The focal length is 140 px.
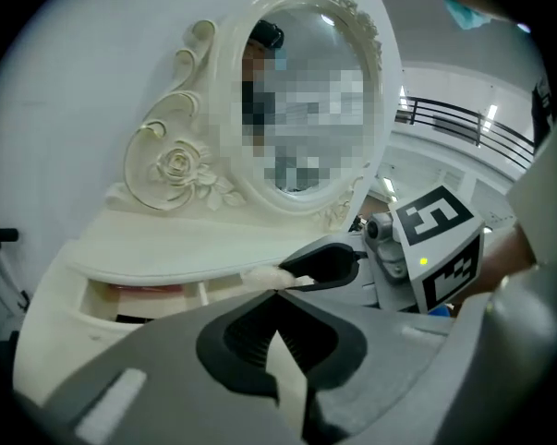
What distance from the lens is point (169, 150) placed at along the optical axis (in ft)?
0.497

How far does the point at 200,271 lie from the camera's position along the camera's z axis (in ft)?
0.473

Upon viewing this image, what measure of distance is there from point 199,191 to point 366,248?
0.832ft

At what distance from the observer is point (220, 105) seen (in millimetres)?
158

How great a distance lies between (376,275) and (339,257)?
0.052 metres

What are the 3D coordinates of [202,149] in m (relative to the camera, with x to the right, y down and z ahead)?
(-0.117, -0.114, 0.185)

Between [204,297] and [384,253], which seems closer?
[384,253]

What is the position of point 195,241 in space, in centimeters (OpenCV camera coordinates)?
(-12.3, 2.8, 18.7)

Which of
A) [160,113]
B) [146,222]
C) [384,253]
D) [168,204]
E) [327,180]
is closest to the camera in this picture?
[384,253]

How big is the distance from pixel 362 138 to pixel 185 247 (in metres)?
0.594

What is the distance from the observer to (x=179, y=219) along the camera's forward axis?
0.213m

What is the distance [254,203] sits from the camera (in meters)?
0.286

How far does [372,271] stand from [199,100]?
0.292 m

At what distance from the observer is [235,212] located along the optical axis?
0.277 metres

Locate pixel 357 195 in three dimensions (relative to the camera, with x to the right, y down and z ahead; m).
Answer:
(0.329, -0.112, 0.531)

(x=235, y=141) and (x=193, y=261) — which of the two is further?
(x=235, y=141)

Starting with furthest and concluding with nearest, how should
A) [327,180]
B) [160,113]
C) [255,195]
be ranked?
[327,180]
[255,195]
[160,113]

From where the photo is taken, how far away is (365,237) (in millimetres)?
136

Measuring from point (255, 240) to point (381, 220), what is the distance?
0.211 meters

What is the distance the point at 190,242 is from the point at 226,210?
0.102 meters

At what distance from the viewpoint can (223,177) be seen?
0.231 m

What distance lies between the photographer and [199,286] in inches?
5.68

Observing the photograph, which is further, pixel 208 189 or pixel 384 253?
pixel 208 189
